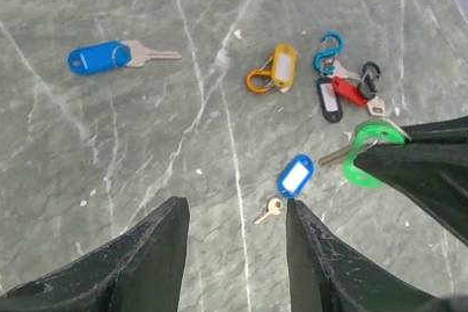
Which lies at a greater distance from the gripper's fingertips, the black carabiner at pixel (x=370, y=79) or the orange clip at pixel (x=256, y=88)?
The black carabiner

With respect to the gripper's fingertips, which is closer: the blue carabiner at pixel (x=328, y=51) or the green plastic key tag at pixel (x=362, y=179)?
The green plastic key tag

